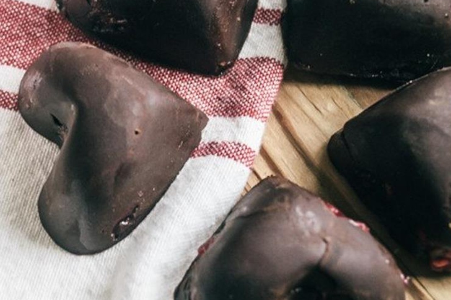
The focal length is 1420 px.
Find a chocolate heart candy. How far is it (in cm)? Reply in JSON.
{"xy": [103, 142], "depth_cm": 36.4}
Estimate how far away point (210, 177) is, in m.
0.383
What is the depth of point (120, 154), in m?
0.365
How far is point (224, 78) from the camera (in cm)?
39.8
